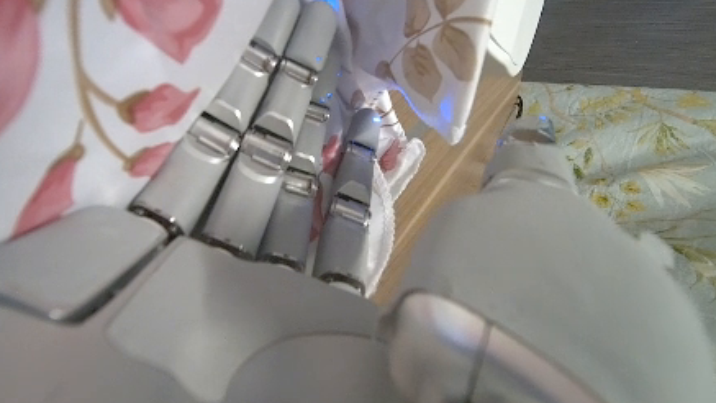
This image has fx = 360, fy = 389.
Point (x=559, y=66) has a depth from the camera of 176.6 centimeters.
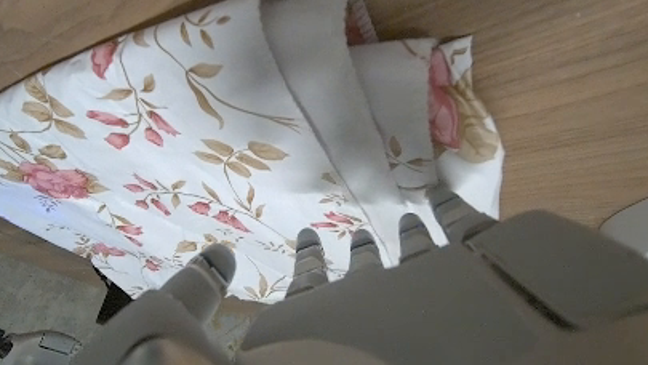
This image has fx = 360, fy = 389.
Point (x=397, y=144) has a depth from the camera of 19.3 centimeters.
